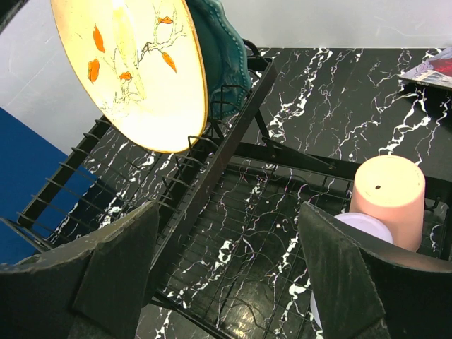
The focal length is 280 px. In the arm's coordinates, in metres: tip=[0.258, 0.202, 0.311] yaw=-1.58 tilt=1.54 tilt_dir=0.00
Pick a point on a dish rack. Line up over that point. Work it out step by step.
Dish rack: at (228, 268)
Spot straight below the gripper: (311, 314)
Offset right in the picture ≈ -0.117 m
Offset up in the picture ≈ 0.076 m
Picture right, in the arm's axes = (cos(yaw), sin(yaw)) = (cos(-1.58), sin(-1.58)) = (-0.009, -1.000)
Picture up, in the arm's axes = (-sin(yaw), cos(yaw)) = (1.000, -0.009)
Move = offset right × picture right + offset up × picture up = -0.117 × (-0.009, -1.000) + 0.076 × (1.000, -0.009) = (0.077, 0.116) m
Target = tip + move = (0.258, 0.202) + (0.077, 0.116) = (0.335, 0.318) m
Length of the move = √(0.077² + 0.116²) = 0.139 m
Lined up before moving (within 0.02 m)? 0.139 ≥ 0.02, so no
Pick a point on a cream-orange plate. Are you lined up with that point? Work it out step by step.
Cream-orange plate: at (132, 49)
Spot straight below the gripper: (311, 314)
Offset right in the picture ≈ -0.087 m
Offset up in the picture ≈ 0.182 m
Picture right, in the arm's axes = (cos(yaw), sin(yaw)) = (cos(-1.58), sin(-1.58)) = (-0.009, -1.000)
Picture up, in the arm's axes = (-sin(yaw), cos(yaw)) = (1.000, -0.009)
Move = offset right × picture right + offset up × picture up = -0.087 × (-0.009, -1.000) + 0.182 × (1.000, -0.009) = (0.183, 0.085) m
Target = tip + move = (0.258, 0.202) + (0.183, 0.085) = (0.441, 0.287) m
Length of the move = √(0.183² + 0.085²) = 0.202 m
Lined up (within 0.02 m)? 0.202 ≥ 0.02, so no
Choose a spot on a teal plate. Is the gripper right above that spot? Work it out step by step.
Teal plate: at (223, 49)
Spot straight below the gripper: (311, 314)
Offset right in the picture ≈ -0.003 m
Offset up in the picture ≈ 0.169 m
Picture right, in the arm's axes = (cos(yaw), sin(yaw)) = (cos(-1.58), sin(-1.58)) = (-0.009, -1.000)
Picture up, in the arm's axes = (-sin(yaw), cos(yaw)) = (1.000, -0.009)
Move = offset right × picture right + offset up × picture up = -0.003 × (-0.009, -1.000) + 0.169 × (1.000, -0.009) = (0.169, 0.001) m
Target = tip + move = (0.258, 0.202) + (0.169, 0.001) = (0.427, 0.203) m
Length of the move = √(0.169² + 0.001²) = 0.169 m
Lined up (within 0.02 m)? 0.169 ≥ 0.02, so no
